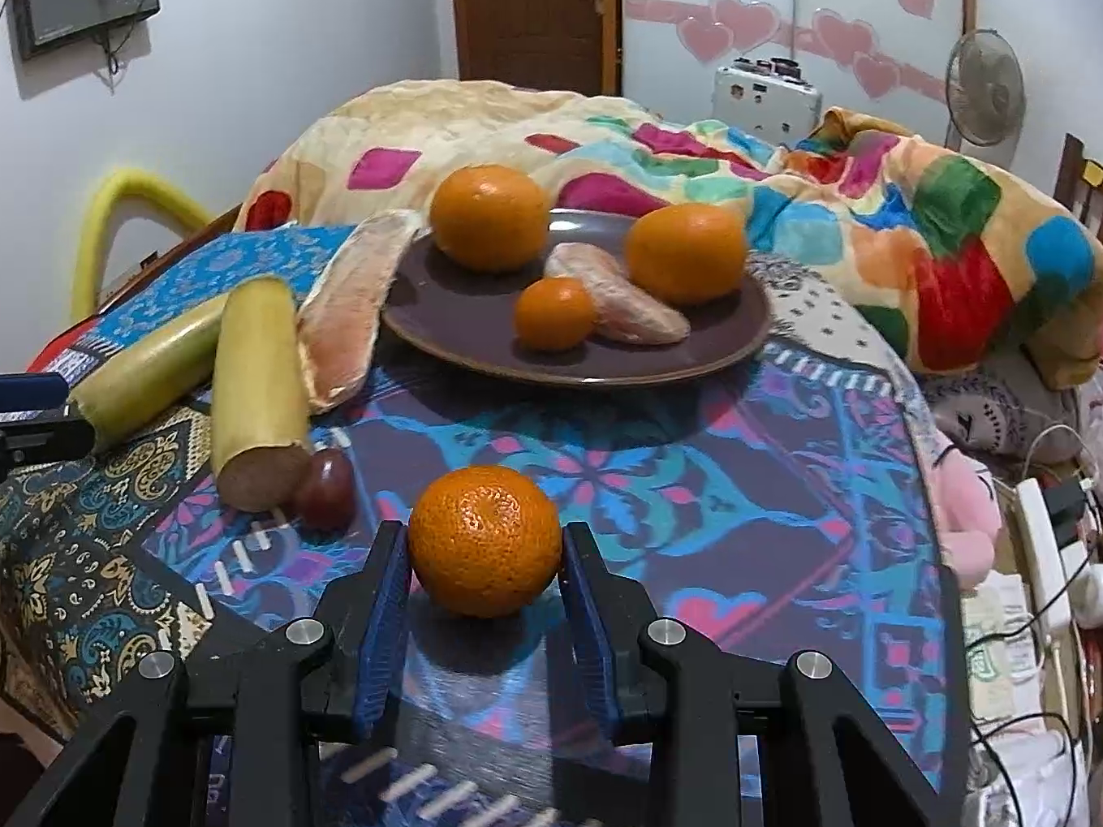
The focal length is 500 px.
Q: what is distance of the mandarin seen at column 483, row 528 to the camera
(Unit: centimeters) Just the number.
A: 10.7
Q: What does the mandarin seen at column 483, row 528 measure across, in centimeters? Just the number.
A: 3.5
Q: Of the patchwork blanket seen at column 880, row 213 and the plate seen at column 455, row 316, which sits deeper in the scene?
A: patchwork blanket
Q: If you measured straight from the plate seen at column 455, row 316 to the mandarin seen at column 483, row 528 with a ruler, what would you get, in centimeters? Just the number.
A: 15.1
